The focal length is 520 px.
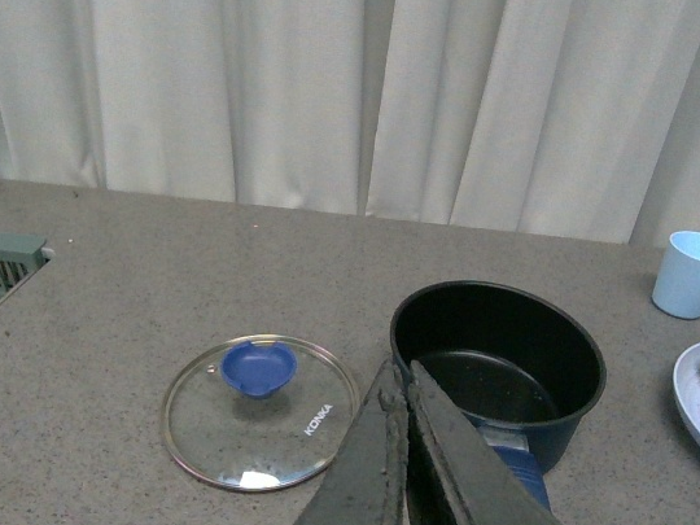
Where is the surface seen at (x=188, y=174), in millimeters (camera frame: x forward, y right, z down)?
(766, -238, -130)

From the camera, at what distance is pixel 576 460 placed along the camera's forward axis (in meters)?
0.419

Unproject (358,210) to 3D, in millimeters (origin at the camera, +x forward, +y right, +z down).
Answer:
(770, 12, -76)

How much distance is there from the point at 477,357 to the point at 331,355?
14.5 cm

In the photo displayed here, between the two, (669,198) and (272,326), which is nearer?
(272,326)

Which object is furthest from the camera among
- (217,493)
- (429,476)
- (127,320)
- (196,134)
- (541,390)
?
(196,134)

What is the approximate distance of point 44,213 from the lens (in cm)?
72.2

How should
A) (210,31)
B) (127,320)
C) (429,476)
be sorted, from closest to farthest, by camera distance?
(429,476) < (127,320) < (210,31)

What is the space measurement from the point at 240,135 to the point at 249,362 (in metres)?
0.416

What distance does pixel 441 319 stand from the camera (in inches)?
19.21

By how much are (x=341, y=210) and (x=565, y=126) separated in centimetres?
32.4

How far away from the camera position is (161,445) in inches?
15.99

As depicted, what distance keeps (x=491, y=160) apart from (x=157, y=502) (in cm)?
56.2

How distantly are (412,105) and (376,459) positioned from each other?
0.643 metres

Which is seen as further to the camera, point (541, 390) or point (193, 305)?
point (193, 305)

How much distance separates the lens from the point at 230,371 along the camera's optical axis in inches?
16.23

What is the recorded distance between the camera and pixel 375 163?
714 mm

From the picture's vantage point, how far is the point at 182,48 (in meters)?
0.671

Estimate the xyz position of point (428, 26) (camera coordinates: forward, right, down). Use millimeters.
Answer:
(618, 92, -277)

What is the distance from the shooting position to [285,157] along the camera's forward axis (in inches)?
29.11

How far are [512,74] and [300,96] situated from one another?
26.9cm

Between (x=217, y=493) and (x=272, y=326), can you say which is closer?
(x=217, y=493)

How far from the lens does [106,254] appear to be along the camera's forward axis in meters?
0.643
